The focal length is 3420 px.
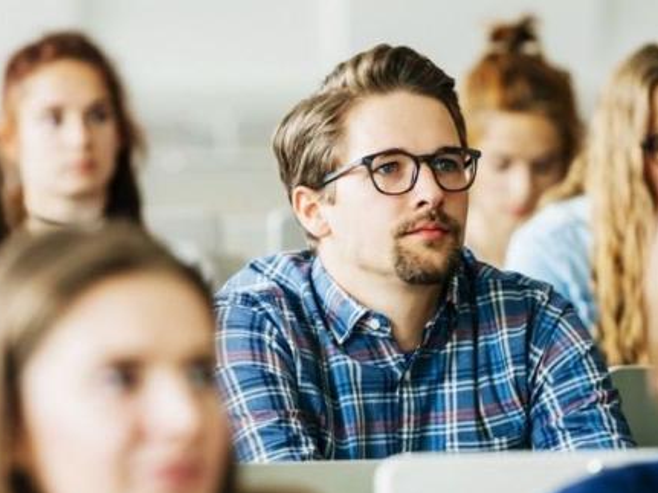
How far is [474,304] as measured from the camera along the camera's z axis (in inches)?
204

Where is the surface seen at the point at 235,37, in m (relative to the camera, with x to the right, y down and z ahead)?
(-0.31, -0.70, 11.44)

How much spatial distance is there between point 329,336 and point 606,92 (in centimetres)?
198

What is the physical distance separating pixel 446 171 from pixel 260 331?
1.28 feet

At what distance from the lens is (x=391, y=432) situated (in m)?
5.02

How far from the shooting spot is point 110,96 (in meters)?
8.17

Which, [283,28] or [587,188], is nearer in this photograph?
[587,188]

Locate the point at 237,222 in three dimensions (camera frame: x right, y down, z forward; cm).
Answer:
(-24, -7, 914)

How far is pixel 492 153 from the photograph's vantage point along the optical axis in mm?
8108

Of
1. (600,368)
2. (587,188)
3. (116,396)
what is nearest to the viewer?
(116,396)

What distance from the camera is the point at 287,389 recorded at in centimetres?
495

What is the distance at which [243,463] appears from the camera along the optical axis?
14.0 ft

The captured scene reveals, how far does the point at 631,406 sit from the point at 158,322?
2.44 m

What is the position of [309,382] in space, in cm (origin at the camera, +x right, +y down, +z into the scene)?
(-3, 20, 501)

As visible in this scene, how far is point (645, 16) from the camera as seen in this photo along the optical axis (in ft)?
38.1

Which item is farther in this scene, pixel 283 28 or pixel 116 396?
pixel 283 28

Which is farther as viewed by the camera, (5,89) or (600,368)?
(5,89)

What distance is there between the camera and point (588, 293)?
6.84m

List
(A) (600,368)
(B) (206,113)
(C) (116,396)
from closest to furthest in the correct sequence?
(C) (116,396) < (A) (600,368) < (B) (206,113)

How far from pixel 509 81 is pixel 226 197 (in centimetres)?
344

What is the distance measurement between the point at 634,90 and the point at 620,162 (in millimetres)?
174

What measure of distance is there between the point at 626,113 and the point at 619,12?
4758 mm

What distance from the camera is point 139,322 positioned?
105 inches
